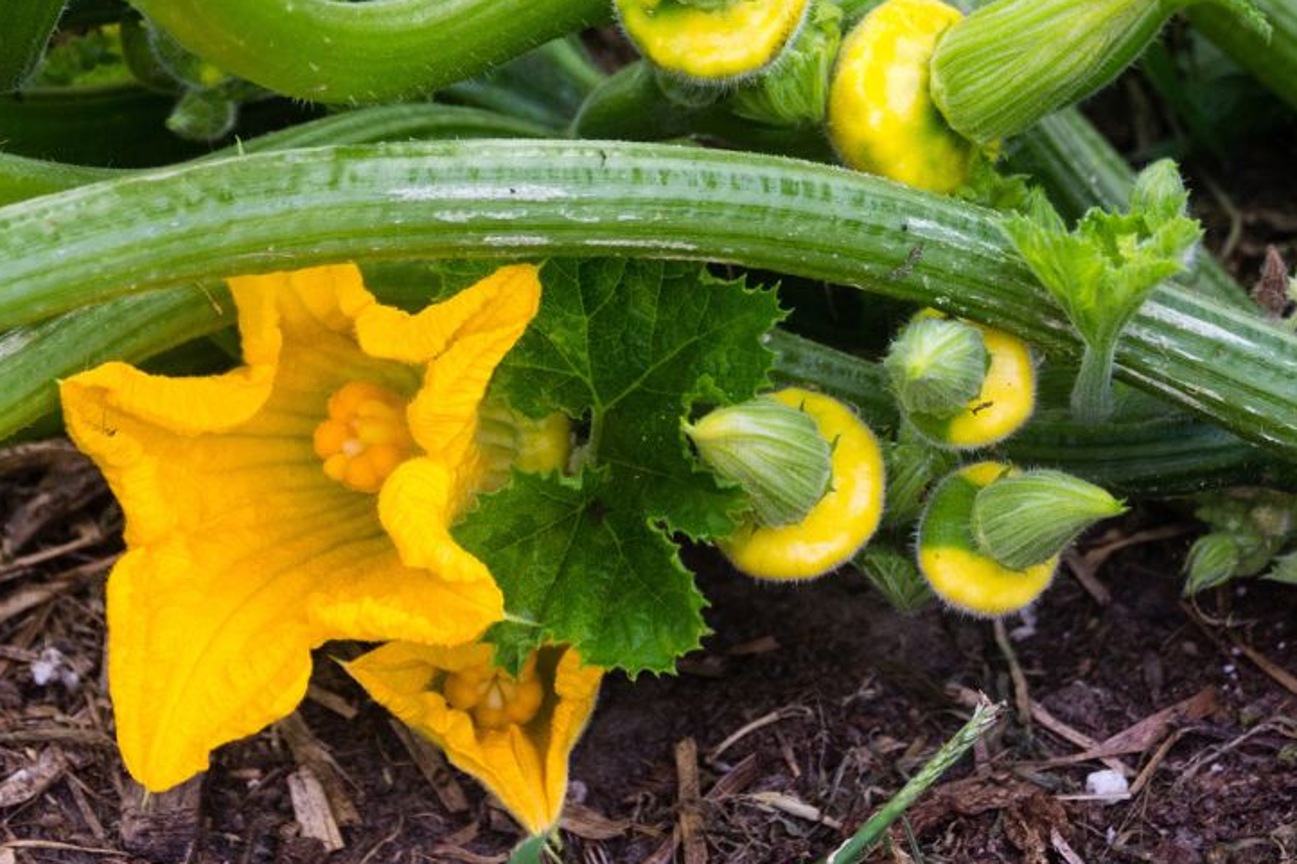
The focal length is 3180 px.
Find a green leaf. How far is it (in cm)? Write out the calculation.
Position in the image: (644, 378)
Edges: (600, 259), (701, 537)
Size in the image = √((701 − 600)² + (537 − 259)²) = 296 px
Physical size ≈ 6.3 cm
Distance from the camera = focal length × physical size ÷ size in the image = 3180 × 6.3 ÷ 296 = 67.7 cm
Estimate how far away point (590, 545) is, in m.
0.678
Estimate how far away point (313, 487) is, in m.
0.680
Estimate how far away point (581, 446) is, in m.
0.697
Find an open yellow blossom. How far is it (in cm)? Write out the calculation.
Position in the image: (291, 503)
Edges: (119, 753), (512, 266)
Size in the image = √((512 − 119)² + (753 − 266)²) = 626 px
Physical size ≈ 12.8 cm
Distance from the camera = focal length × physical size ÷ size in the image = 3180 × 12.8 ÷ 626 = 65.0 cm
